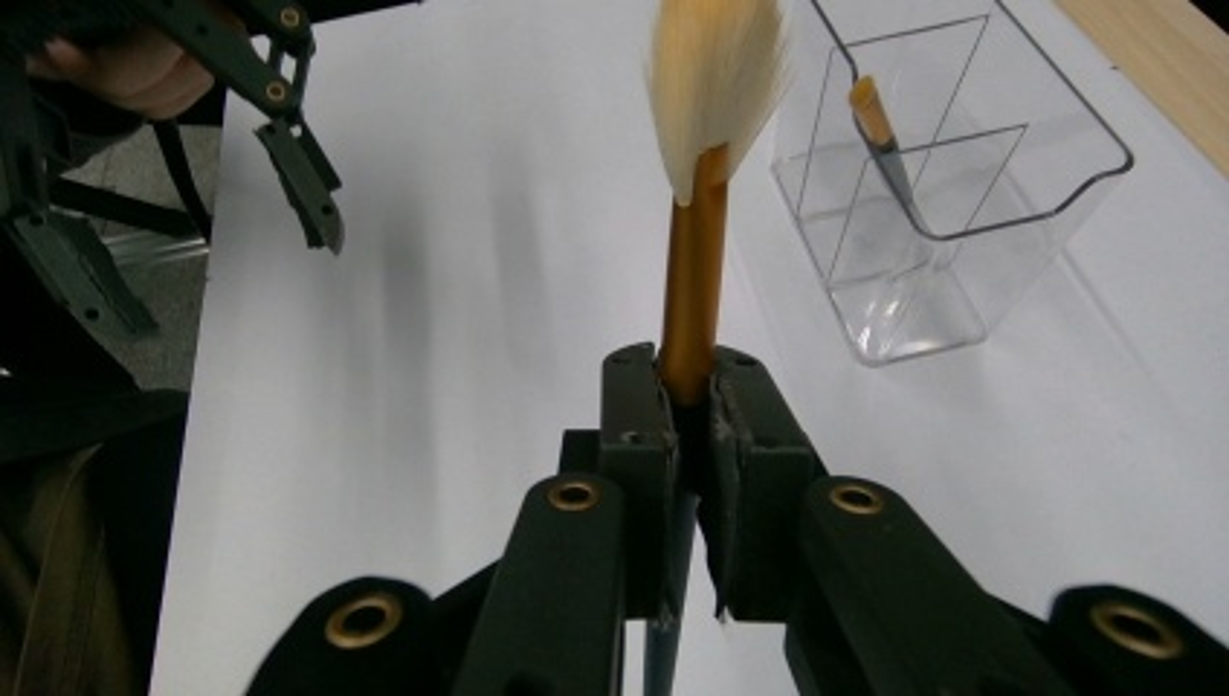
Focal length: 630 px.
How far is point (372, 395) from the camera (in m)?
0.286
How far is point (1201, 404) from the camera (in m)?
0.249
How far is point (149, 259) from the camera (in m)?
1.267
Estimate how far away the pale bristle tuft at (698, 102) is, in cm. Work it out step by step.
True size ≈ 1.6 cm
Endpoints: (653, 102), (775, 102)
Apparent size = 775 - 653 = 122 px
Depth = focal length × true size / apparent size = 630 × 1.6 / 122 = 8.3 cm
